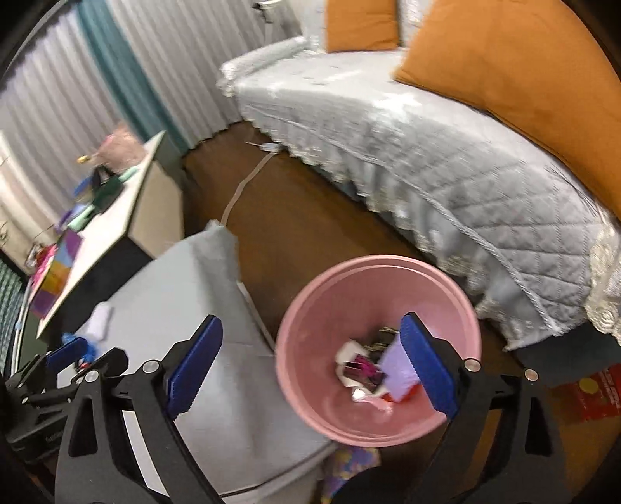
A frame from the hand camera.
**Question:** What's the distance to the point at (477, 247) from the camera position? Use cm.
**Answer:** 30.3 centimeters

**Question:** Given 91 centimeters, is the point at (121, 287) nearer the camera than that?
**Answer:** yes

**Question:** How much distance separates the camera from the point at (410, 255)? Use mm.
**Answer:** 623 millimeters

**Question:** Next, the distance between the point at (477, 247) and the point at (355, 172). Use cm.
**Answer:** 35.3 centimeters

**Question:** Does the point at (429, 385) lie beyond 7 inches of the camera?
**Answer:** no

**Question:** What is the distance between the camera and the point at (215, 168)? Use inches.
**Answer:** 54.6 inches

